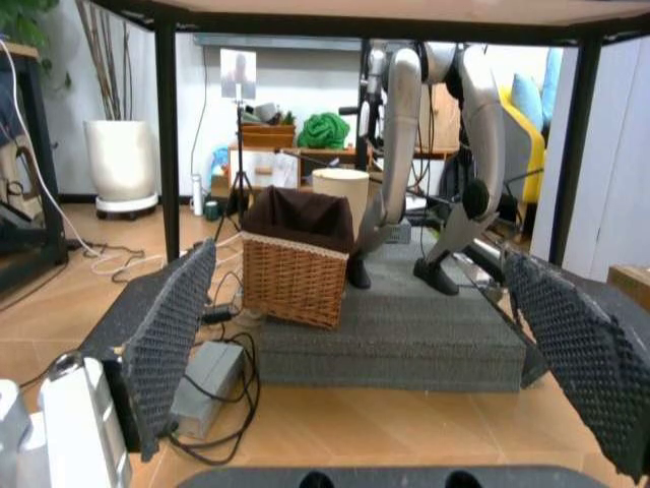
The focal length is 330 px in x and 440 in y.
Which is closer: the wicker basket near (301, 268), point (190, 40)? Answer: wicker basket near (301, 268)
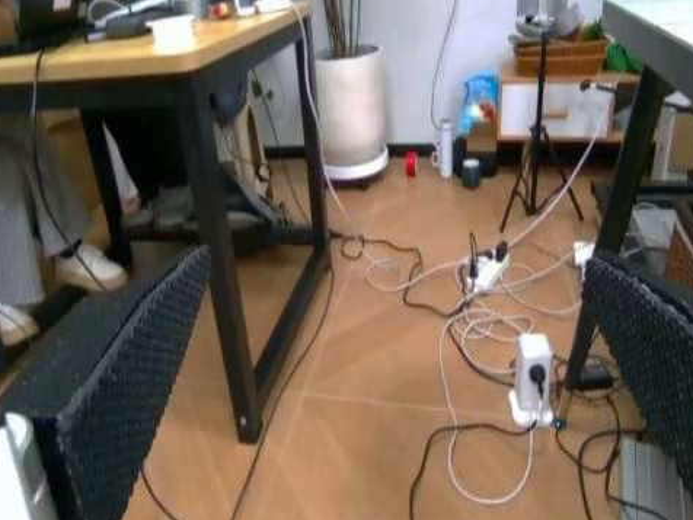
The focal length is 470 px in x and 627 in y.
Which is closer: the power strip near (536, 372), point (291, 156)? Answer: power strip near (536, 372)
